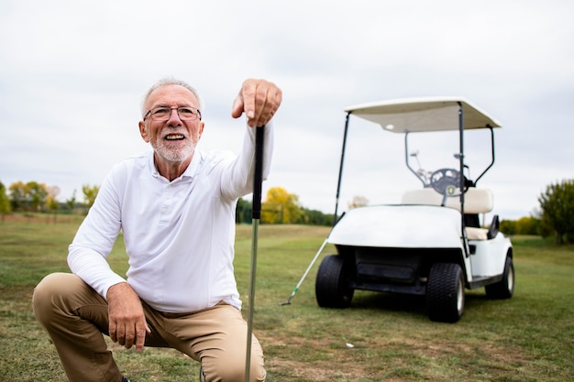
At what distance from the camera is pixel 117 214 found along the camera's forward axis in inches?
95.4

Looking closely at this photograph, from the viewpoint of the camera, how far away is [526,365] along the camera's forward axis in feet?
12.1

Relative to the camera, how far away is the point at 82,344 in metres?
2.31

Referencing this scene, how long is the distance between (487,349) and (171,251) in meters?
2.90

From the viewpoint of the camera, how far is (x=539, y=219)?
2122cm

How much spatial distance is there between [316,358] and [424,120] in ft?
13.5

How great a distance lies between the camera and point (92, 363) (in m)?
2.36

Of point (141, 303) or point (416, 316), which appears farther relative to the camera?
point (416, 316)

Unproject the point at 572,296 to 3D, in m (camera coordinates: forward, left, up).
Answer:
(7.25, -3.78, -1.39)

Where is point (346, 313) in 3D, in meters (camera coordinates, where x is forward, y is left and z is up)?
(5.45, -0.59, -1.22)

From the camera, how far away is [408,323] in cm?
507

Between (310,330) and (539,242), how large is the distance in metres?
18.8

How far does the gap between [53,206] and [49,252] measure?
959 inches

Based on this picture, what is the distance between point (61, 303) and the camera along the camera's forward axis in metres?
2.22

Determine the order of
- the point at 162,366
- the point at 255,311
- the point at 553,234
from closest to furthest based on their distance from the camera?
the point at 162,366 → the point at 255,311 → the point at 553,234

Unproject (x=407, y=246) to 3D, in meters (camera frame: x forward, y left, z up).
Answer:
(5.14, -1.13, -0.52)

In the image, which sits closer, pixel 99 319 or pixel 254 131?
pixel 254 131

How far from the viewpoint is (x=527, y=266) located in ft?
42.2

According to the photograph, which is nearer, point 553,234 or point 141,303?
point 141,303

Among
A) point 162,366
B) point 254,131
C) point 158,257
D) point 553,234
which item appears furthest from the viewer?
point 553,234

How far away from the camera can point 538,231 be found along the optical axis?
846 inches

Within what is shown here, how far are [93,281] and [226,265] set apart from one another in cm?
54

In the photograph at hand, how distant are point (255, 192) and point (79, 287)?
92 cm
